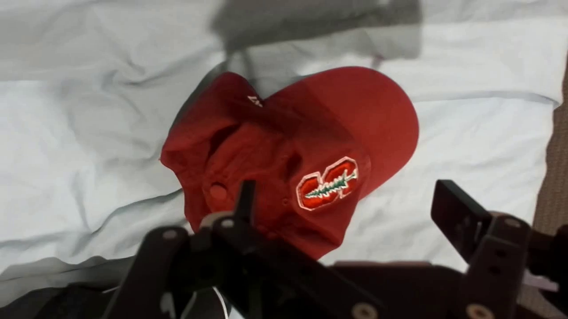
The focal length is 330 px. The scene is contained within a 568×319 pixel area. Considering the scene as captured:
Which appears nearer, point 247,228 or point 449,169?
point 247,228

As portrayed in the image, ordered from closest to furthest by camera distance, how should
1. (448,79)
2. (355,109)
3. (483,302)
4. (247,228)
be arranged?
(483,302), (247,228), (355,109), (448,79)

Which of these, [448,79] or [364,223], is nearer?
[448,79]

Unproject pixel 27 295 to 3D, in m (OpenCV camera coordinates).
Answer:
(-0.259, 0.136, 0.327)

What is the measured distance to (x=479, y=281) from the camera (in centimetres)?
7.9

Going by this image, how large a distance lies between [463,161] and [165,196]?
31.4 cm

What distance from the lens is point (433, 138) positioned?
1.072ft

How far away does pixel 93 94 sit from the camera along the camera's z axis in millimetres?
291

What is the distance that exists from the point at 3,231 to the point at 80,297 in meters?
0.12

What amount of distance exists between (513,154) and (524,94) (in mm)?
65

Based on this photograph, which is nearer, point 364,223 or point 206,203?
point 206,203

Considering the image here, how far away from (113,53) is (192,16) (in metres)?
0.07

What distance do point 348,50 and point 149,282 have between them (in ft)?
0.82

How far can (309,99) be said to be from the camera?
265 millimetres

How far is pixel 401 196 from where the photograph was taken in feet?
1.16

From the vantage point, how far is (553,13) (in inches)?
11.07

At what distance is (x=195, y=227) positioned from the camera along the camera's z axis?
32.1 centimetres

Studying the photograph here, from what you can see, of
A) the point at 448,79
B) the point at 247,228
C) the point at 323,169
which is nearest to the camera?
the point at 247,228

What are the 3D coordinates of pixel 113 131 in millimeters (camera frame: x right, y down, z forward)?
(-163, -27, 309)

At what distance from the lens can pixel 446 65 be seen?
0.29 m

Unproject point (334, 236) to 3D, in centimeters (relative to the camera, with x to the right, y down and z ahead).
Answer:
(4.1, 6.5, 27.6)

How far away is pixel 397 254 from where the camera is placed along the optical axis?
0.38 meters

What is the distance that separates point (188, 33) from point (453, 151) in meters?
0.28
